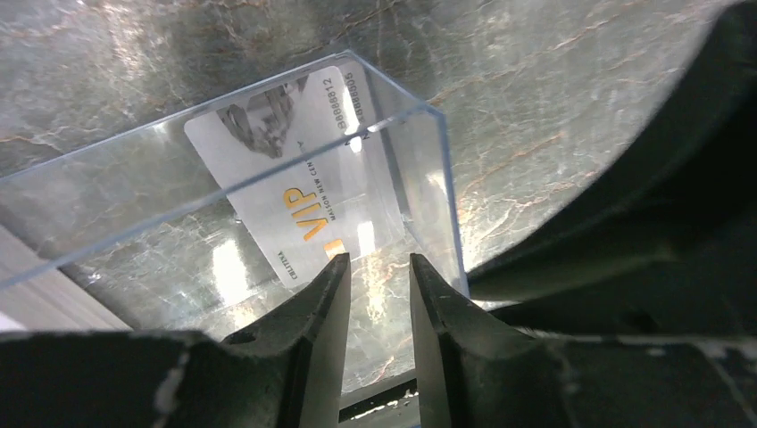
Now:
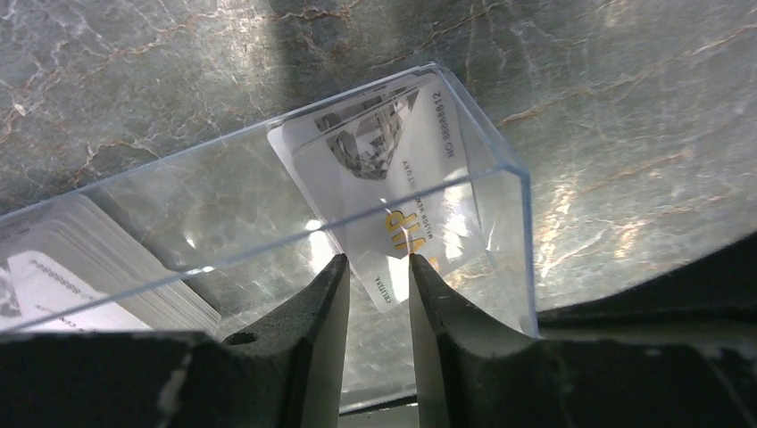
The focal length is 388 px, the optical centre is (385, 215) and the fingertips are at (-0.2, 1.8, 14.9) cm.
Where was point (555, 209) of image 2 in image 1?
[468, 191]
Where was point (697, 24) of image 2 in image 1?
[554, 24]
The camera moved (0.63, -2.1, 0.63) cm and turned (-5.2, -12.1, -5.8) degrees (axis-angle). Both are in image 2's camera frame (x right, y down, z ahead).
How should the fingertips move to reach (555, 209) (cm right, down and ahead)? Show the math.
In image 1: (468, 191)
Lens distortion: small
Corrected for the turn = (468, 191) rotated by (5.2, 12.1, 5.8) degrees = (564, 166)
Disparity in y = 166 - 209 = -43 px
Pixels from centre = 166 - 215 = -49 px
Depth = (focal length * move down - pixels from centre * move ahead) / disparity = (388 * (-2.1) - (-49) * 0.63) / (-43) = (-814.8 - (-30.87)) / (-43) = -783.93 / (-43) = 18.2 cm
Right of the camera = (x - centre x) * depth / focal length = (555 - 385) * 18.2 / 388 = 8.0 cm
Down from the camera = (y - centre y) * depth / focal length = (209 - 215) * 18.2 / 388 = -0.3 cm
From the fingertips = (right, down, depth) - fingertips = (8.0, -0.3, 18.2) - (-0.2, 1.8, 14.9) = (8.2, -2.1, 3.3) cm
Between the fingers? no
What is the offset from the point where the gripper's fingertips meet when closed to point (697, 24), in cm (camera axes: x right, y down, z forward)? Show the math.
In image 1: (554, 24)
Lens distortion: small
Corrected for the turn = (554, 24) rotated by (5.2, 12.1, 5.8) degrees = (702, -26)
Disparity in y = -26 - 24 = -50 px
Pixels from centre = -26 - 215 = -241 px
Depth = (focal length * move down - pixels from centre * move ahead) / disparity = (388 * (-2.1) - (-241) * 0.63) / (-50) = (-814.8 - (-151.83)) / (-50) = -662.97 / (-50) = 13.3 cm
Right of the camera: about 10.8 cm
Down from the camera: about -6.7 cm
From the fingertips = (right, down, depth) - fingertips = (10.8, -6.7, 13.3) - (-0.2, 1.8, 14.9) = (11.0, -8.5, -1.6) cm
Between the fingers? no
